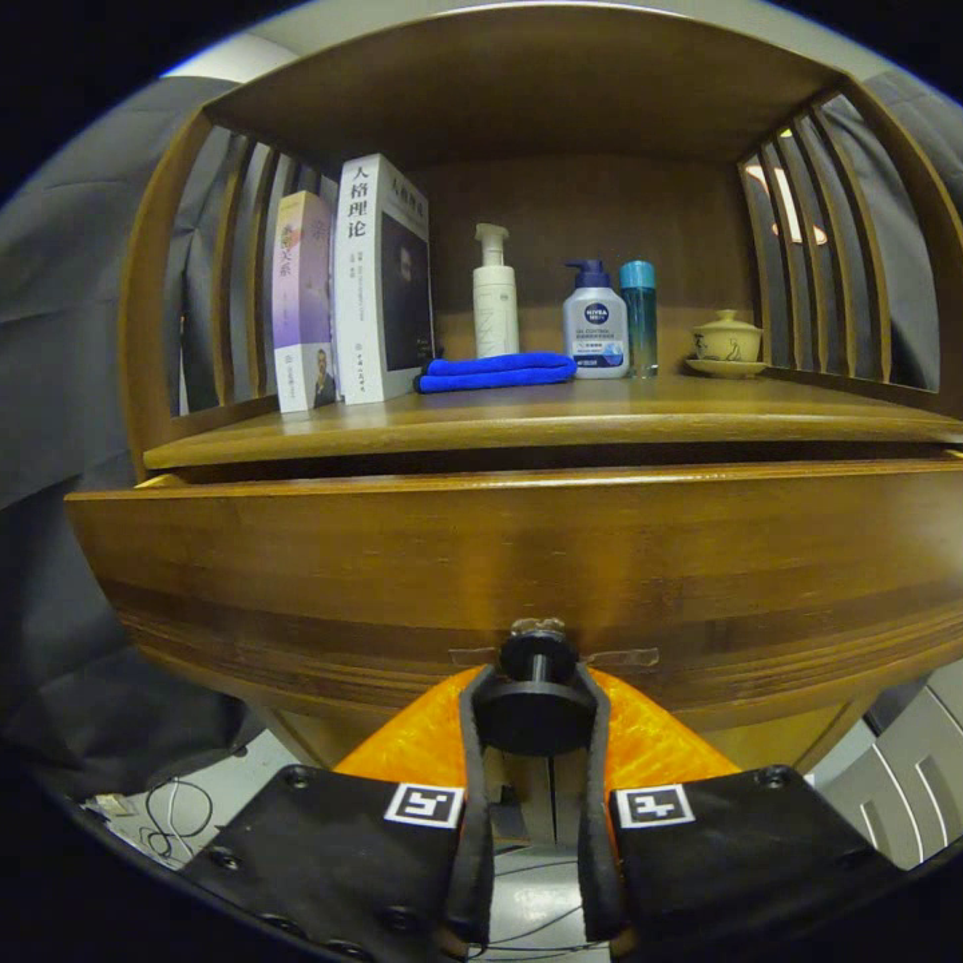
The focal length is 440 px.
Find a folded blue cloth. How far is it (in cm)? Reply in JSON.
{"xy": [496, 371], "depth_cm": 35.8}
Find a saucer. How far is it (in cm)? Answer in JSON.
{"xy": [726, 369], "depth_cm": 39.2}
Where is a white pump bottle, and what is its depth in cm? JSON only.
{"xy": [494, 294], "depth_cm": 37.9}
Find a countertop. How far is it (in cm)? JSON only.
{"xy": [547, 421], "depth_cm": 18.0}
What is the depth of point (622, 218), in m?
0.431
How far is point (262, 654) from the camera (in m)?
0.158
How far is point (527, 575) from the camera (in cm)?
13.1
